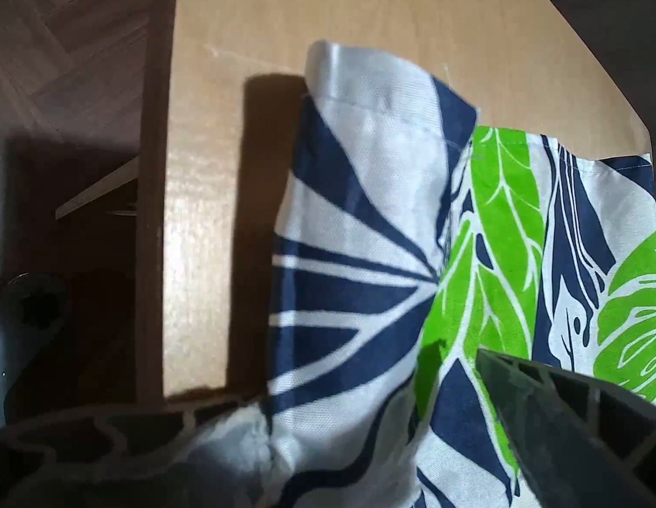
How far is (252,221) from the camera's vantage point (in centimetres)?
9.5

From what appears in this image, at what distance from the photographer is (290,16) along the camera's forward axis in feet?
0.335

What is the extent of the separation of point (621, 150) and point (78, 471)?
16.73 inches

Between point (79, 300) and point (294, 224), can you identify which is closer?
point (294, 224)

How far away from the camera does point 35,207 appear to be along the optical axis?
26.31 inches

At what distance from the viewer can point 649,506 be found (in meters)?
0.050

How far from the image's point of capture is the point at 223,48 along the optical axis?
9.0 centimetres

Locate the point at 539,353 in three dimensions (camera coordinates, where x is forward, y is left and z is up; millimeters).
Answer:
(193, -101, -48)

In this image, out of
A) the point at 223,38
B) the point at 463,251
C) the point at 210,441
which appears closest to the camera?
the point at 210,441

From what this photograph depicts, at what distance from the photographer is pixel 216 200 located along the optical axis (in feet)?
0.291

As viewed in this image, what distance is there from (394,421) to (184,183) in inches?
2.78

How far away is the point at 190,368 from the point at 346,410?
1.30 inches

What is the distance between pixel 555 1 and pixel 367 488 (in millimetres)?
1292

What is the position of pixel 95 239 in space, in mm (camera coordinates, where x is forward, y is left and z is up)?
(734, 415, 25)

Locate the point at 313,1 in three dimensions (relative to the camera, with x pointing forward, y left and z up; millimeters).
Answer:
(107, 4, 68)

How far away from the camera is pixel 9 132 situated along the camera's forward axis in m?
0.638

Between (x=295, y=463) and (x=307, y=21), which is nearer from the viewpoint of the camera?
(x=295, y=463)

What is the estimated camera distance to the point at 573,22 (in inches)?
37.74

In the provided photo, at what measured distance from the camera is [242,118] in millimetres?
93

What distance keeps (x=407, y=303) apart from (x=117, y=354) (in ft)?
2.614

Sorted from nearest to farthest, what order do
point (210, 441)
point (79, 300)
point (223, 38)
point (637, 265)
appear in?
point (210, 441)
point (223, 38)
point (637, 265)
point (79, 300)

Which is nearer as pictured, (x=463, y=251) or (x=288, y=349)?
(x=288, y=349)

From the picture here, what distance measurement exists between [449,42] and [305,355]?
0.432 feet
